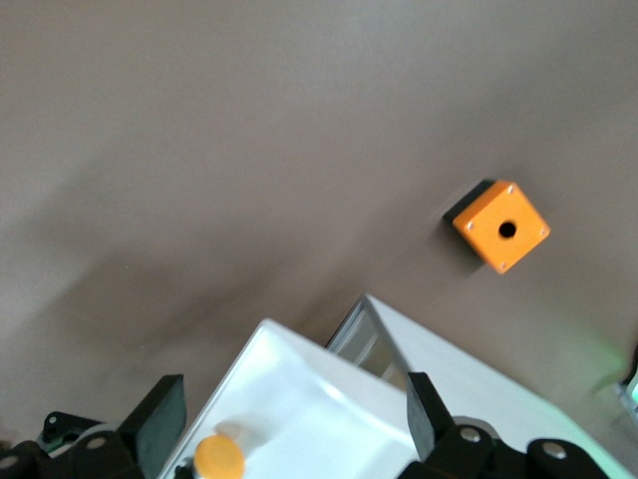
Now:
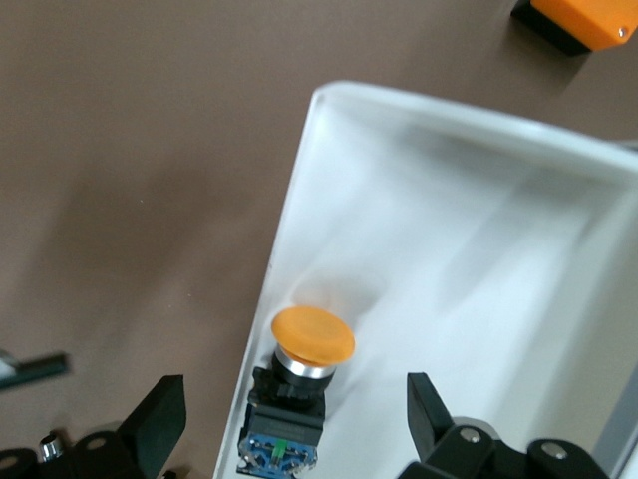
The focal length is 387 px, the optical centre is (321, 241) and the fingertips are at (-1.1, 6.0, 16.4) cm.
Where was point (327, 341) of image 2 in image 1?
[225, 471]
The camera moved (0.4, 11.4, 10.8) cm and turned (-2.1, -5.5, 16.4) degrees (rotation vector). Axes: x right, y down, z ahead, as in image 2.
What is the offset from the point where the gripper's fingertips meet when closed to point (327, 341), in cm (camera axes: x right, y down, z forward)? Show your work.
In image 1: (225, 471)
Lens distortion: small
Corrected for the turn = (225, 471) rotated by (2.1, 5.5, -16.4) degrees = (329, 462)
Parallax in y = 462 - 341 = 121 px
Pixels from centre = 462 - 241 = 221 px
Depth = (focal length * move down - pixels from centre * move ahead) / parallax = (387 * 11.4 - 221 * 10.8) / 121 = (4411.8 - 2386.8) / 121 = 2025 / 121 = 16.7 cm
Right of the camera = (x - centre x) * depth / focal length = (327 - 321) * 16.7 / 387 = 0.3 cm
Down from the camera = (y - centre y) * depth / focal length = (341 - 241) * 16.7 / 387 = 4.3 cm
Offset = (right, down, depth) - fingertips = (0.3, 4.3, 16.7) - (-1.1, 6.0, 16.4) = (1.4, -1.7, 0.3) cm
Between the fingers? maybe
